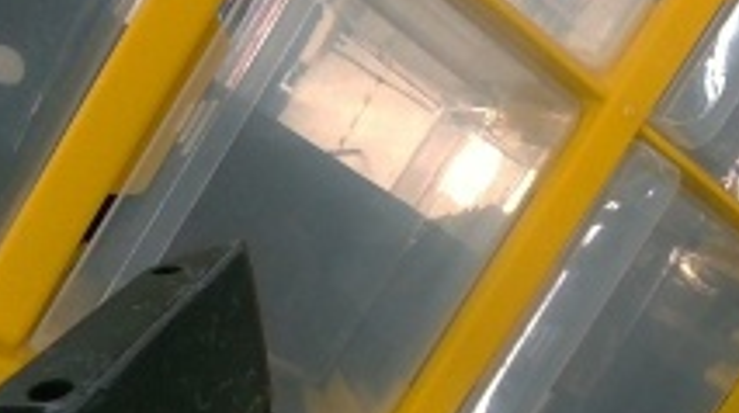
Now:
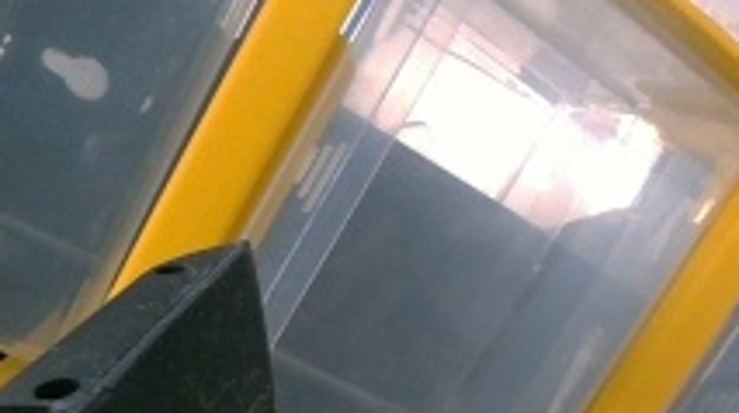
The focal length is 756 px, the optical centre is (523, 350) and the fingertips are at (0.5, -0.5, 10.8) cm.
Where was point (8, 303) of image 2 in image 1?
out of view
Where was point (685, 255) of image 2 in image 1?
[514, 216]
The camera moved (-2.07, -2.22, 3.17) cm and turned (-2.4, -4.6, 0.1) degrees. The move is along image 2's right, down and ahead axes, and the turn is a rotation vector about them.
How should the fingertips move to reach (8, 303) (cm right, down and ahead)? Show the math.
In image 1: out of view, so can't triangulate
Depth by eye ≈ 12.7 cm
Right of the camera = (x − centre x) × depth ÷ focal length = (8 − 523) × 12.7 ÷ 756 = -8.7 cm
Down from the camera = (y − centre y) × depth ÷ focal length = (303 − 350) × 12.7 ÷ 756 = -0.8 cm
From the fingertips = (right, down, depth) − fingertips = (-8.7, -0.8, 12.7) − (0.5, -0.5, 10.8) = (-9.2, -0.3, 1.9) cm
Between the fingers? no
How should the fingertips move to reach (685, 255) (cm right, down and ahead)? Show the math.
In image 1: (514, 216)
Lens distortion: small
Without the rotation = (514, 216) rotated by (2.4, 4.6, -0.1) degrees = (575, 183)
Parallax in x = 575 − 685 = -110 px
Pixels from centre = 575 − 523 = 52 px
Depth = (focal length × move right − pixels from centre × move ahead) ÷ parallax = (756 × (-2.07) − 52 × 3.17) ÷ (-110) = (-1564.92 − 164.84) ÷ (-110) = -1729.76 ÷ (-110) = 15.7 cm
Right of the camera = (x − centre x) × depth ÷ focal length = (685 − 523) × 15.7 ÷ 756 = 3.4 cm
Down from the camera = (y − centre y) × depth ÷ focal length = (255 − 350) × 15.7 ÷ 756 = -2.0 cm
From the fingertips = (right, down, depth) − fingertips = (3.4, -2.0, 15.7) − (0.5, -0.5, 10.8) = (2.9, -1.5, 4.9) cm
Between the fingers? no
